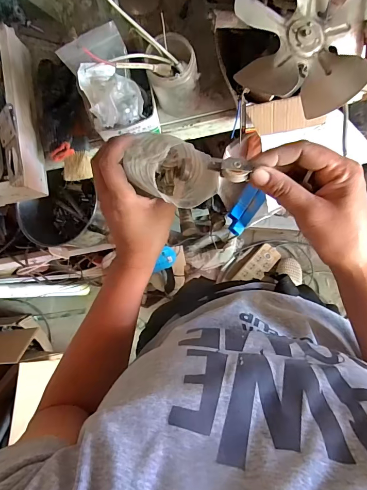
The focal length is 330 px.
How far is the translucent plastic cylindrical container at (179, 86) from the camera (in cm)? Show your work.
Endpoints: (167, 32), (186, 116)
True size: about 11.6 cm
Size in the image = sqrt((186 - 167)^2 + (116 - 32)^2) = 86 px
Distance from the camera = focal length * true size / size in the image = 330 * 11.6 / 86 = 44.5 cm
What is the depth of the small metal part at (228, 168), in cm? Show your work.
Endpoints: (211, 158), (249, 177)
True size: about 3.6 cm
Size in the image = sqrt((249 - 211)^2 + (177 - 158)^2) = 42 px
Distance from the camera = focal length * true size / size in the image = 330 * 3.6 / 42 = 28.3 cm
